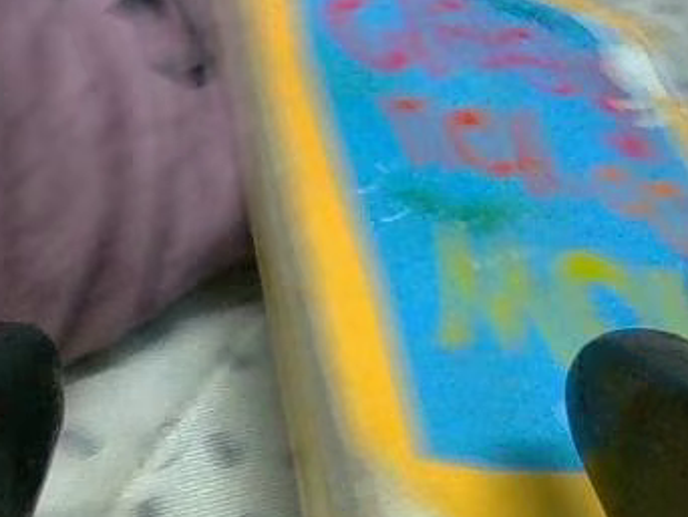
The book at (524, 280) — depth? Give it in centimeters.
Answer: 15.5 centimeters
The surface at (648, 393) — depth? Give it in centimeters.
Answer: 8.7 centimeters
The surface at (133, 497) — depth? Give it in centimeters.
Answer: 14.0 centimeters
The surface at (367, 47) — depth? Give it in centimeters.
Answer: 17.4 centimeters
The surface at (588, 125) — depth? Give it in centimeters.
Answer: 21.5 centimeters
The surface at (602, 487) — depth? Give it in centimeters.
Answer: 9.9 centimeters
